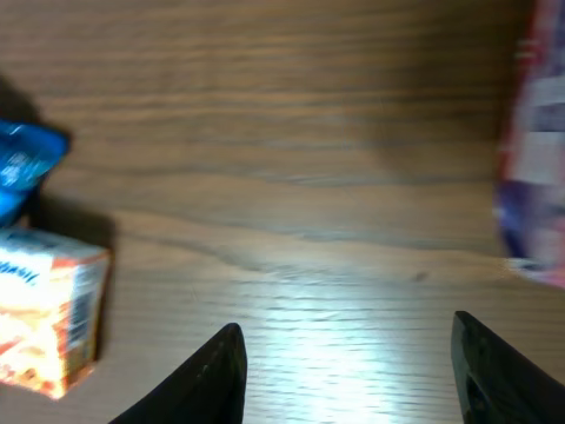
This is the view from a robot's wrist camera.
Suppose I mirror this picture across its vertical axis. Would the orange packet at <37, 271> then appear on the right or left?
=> right
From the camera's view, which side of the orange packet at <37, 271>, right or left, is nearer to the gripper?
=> right
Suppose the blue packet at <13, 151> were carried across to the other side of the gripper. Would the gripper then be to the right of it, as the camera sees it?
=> no
